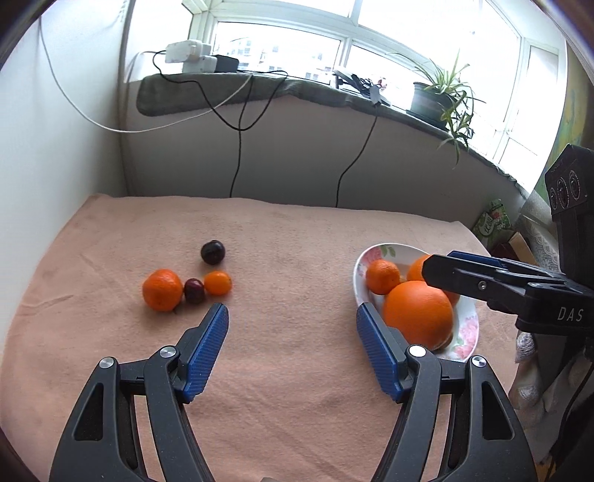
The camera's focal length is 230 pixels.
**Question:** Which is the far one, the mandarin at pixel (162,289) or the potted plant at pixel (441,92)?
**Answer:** That's the potted plant.

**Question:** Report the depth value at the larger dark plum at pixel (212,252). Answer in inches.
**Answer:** Maybe 9.3 inches.

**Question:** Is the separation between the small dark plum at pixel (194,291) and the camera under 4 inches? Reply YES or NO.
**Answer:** NO

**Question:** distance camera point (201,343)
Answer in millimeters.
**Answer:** Close to 81 millimeters.

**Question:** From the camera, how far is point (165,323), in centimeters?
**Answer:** 17.9 centimeters.

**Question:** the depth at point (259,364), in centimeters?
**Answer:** I'd estimate 17.3 centimeters.

